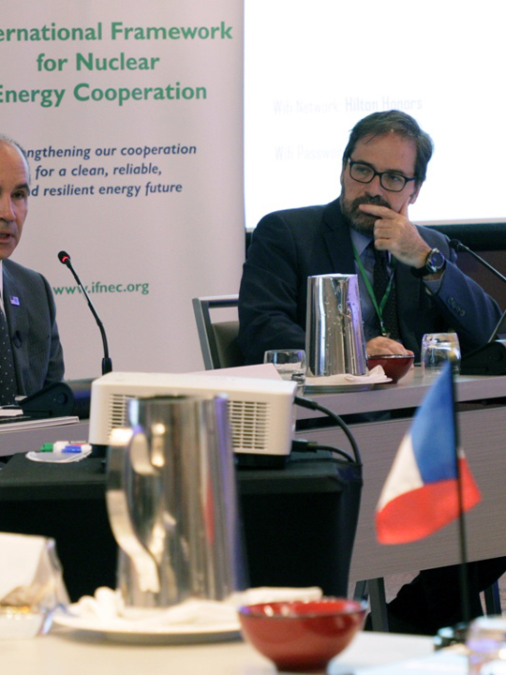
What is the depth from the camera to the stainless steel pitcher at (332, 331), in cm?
573.0
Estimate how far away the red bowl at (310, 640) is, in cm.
191.9
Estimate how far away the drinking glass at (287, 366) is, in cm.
547.3
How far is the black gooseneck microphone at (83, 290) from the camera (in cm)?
560.9
